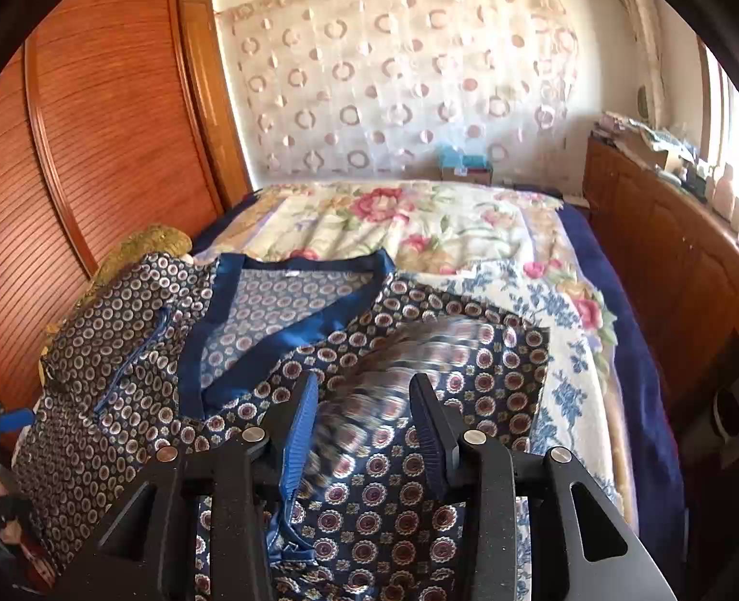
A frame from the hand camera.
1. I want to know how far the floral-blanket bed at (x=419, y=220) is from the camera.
I'd estimate 98.7 centimeters.
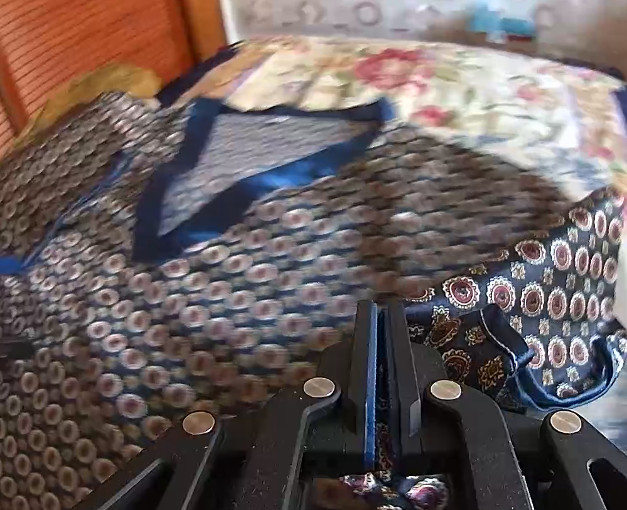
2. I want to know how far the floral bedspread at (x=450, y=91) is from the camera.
I'd estimate 92.0 centimeters.
